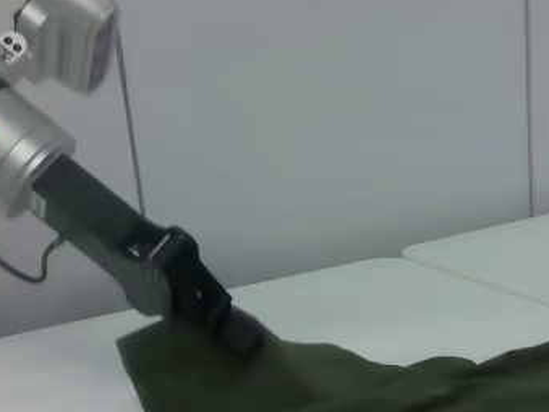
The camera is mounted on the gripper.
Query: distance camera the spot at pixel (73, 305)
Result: I'd estimate 83.8 cm.
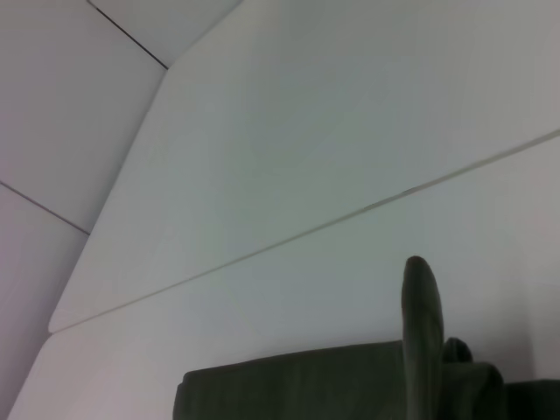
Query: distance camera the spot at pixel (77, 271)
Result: I'd estimate 79.2 cm.
